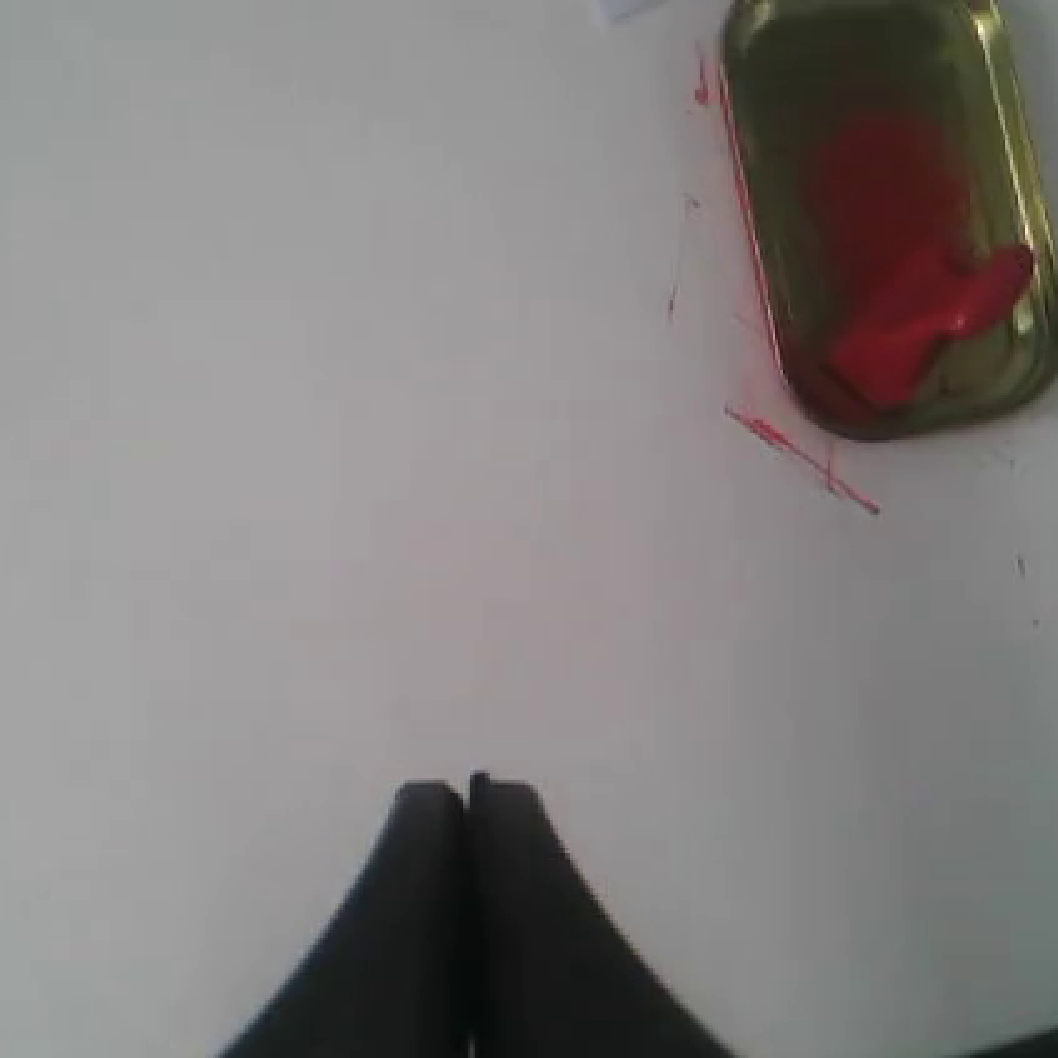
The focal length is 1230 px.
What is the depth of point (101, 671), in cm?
30.2
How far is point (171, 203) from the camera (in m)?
0.32
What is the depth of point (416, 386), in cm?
32.0
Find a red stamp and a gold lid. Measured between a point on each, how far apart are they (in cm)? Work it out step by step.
Red stamp: pixel (926, 311), depth ≈ 30.9 cm
Gold lid: pixel (801, 128), depth ≈ 33.8 cm
Gap in the image plane ≈ 6.0 cm
Depth gap = 33.8 − 30.9 = 2.9 cm
Straight-line distance = √(gap in the image plane² + depth gap²) = √(6.0² + 2.9²) = 6.7 cm
